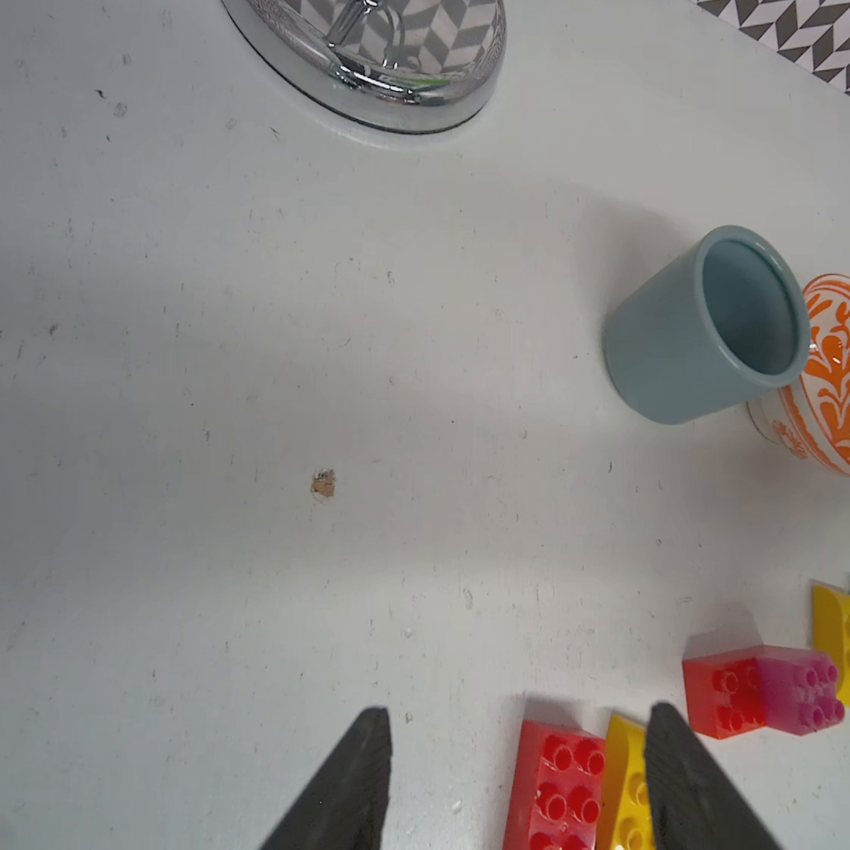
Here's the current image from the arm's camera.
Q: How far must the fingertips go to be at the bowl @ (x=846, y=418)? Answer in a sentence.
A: The distance separating the bowl @ (x=846, y=418) from the fingertips is 13.3 inches.
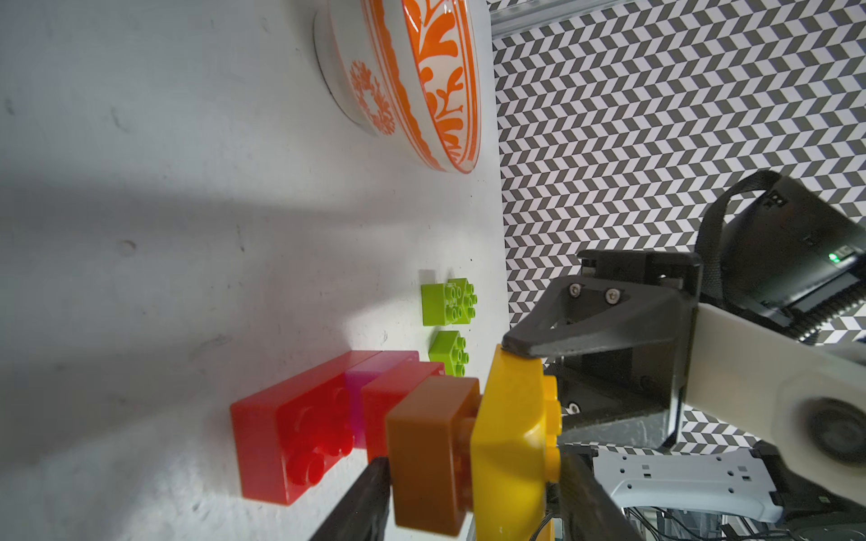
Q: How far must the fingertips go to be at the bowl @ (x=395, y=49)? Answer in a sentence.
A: The distance separating the bowl @ (x=395, y=49) from the fingertips is 5.4 inches.
